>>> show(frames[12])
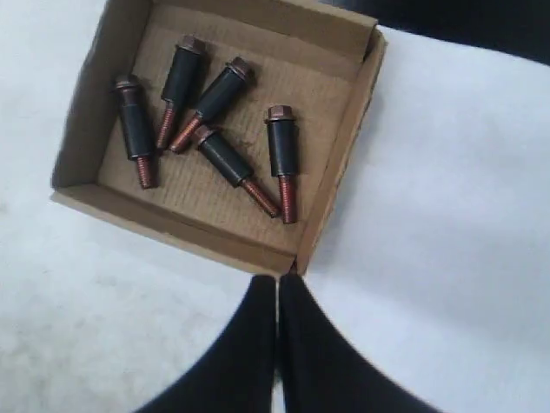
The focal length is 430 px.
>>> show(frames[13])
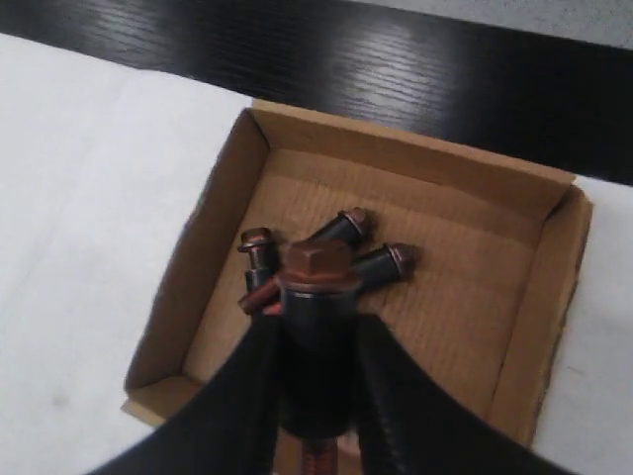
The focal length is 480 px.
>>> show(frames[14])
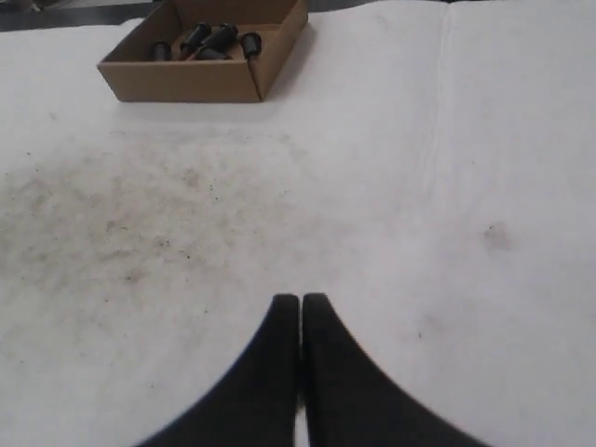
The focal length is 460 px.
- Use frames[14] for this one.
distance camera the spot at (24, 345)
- 26.1cm
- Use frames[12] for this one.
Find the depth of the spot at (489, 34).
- 28.6cm
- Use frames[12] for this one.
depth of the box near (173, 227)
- 28.9cm
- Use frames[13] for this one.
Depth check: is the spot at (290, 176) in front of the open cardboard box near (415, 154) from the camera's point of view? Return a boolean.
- False
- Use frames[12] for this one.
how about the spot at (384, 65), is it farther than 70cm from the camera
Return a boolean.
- False
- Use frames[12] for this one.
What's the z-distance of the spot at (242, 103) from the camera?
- 30.5cm
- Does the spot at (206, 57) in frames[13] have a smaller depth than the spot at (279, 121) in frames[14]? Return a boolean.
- True
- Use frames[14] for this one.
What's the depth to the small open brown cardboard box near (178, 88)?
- 40.7cm
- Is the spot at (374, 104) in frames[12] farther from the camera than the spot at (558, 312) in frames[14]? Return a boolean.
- True
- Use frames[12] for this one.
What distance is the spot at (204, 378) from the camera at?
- 7.0cm
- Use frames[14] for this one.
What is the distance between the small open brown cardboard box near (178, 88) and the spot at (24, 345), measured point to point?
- 23.9cm
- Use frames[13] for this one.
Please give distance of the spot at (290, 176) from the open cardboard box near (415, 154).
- 7.6cm
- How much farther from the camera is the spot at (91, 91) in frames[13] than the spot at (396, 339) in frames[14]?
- 9.7cm
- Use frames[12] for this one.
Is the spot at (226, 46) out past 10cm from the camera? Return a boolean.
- True
